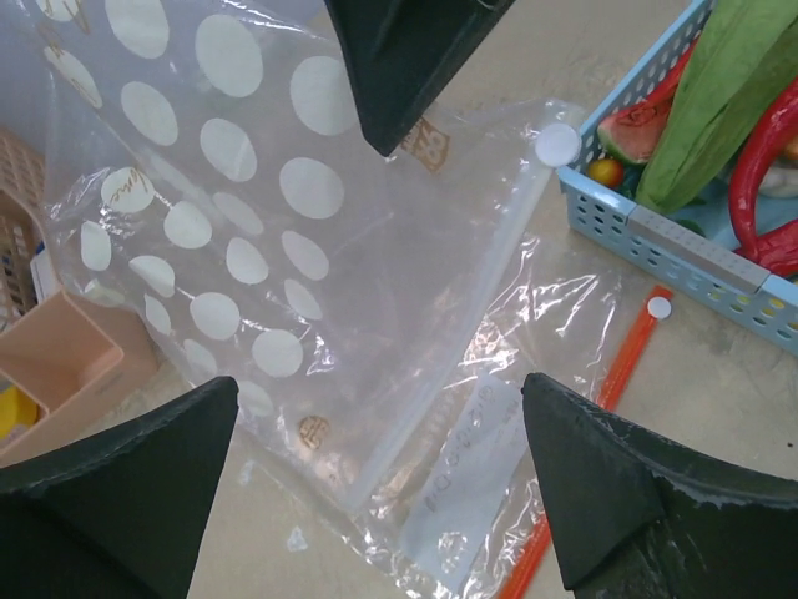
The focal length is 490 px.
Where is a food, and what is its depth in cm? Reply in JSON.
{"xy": [743, 61], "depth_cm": 30.2}
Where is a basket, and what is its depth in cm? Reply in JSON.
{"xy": [771, 292], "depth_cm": 25.1}
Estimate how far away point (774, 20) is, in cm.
29.8
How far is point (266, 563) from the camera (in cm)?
35.3
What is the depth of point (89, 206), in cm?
28.4
